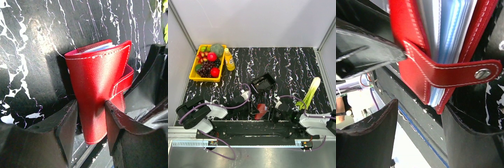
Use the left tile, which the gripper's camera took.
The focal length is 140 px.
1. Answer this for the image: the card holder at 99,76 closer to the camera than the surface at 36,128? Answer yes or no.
no
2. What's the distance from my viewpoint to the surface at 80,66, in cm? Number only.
12.1
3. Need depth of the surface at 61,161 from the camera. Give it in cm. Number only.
7.9
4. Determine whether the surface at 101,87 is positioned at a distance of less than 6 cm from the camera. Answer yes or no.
no
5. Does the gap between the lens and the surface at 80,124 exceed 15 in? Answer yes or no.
no
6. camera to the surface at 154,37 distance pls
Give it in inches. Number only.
11.9
